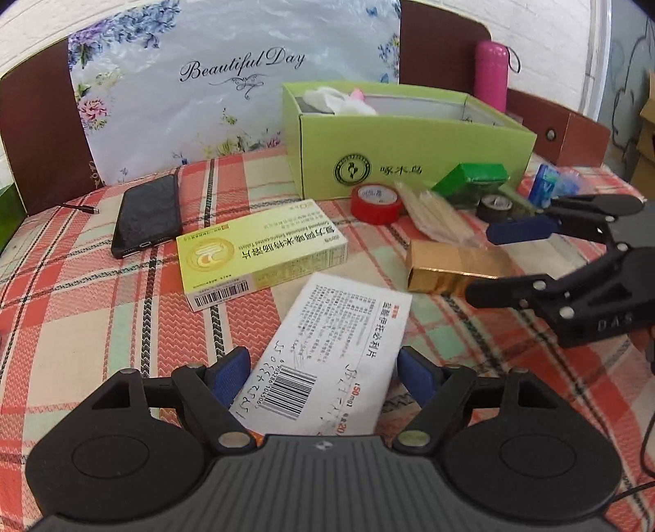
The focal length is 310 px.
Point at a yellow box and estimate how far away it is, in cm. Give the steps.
Pixel: (256, 252)
Endpoints: (181, 275), (334, 225)
Size in the image = √((334 − 181)² + (275 − 225)²) = 161 px
Real size ≈ 11.6 cm
Depth = focal length × real size / size in the image = 310 × 11.6 / 161 = 22.3 cm
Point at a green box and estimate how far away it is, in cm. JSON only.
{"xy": [424, 130], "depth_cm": 24.8}
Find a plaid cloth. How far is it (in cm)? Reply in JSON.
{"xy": [82, 314], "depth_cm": 18.4}
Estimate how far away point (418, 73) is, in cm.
40.3
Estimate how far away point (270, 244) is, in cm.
21.3
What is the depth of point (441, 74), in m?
0.41
